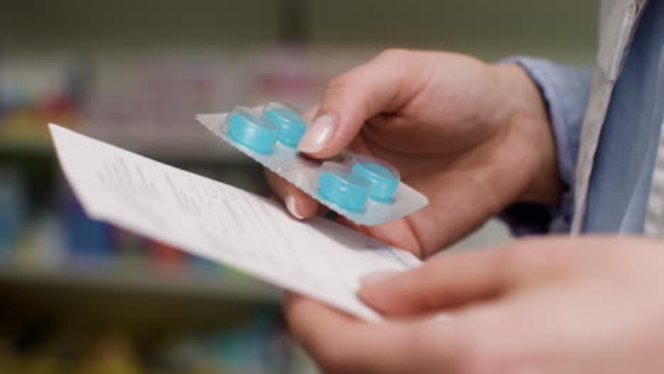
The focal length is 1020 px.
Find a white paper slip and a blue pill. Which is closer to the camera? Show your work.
White paper slip: at (223, 224), depth ~ 31.7 cm
Blue pill: at (253, 132), depth ~ 36.6 cm
Depths: 31.7 < 36.6
Closer to the camera: white paper slip
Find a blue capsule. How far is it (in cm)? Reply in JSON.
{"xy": [342, 187], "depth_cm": 34.6}
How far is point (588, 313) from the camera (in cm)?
25.9
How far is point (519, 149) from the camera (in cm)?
44.5
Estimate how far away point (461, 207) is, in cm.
43.6
